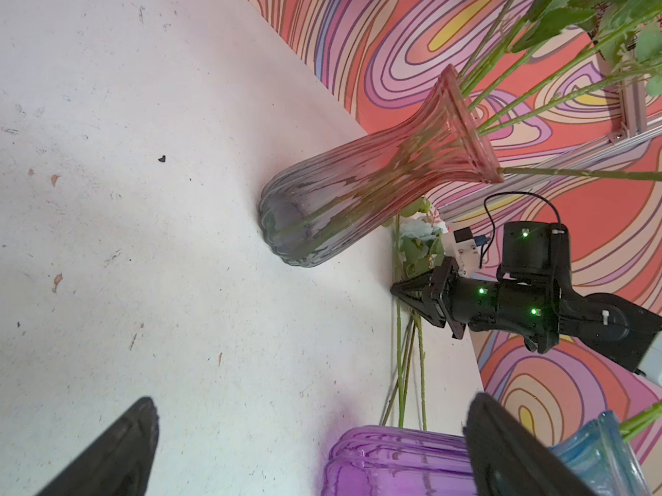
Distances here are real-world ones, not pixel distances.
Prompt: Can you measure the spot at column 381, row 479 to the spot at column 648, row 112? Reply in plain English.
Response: About 92.0 cm.

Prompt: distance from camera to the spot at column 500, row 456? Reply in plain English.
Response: Maybe 8.5 cm.

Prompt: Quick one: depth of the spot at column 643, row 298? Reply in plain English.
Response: I'd say 70.0 cm.

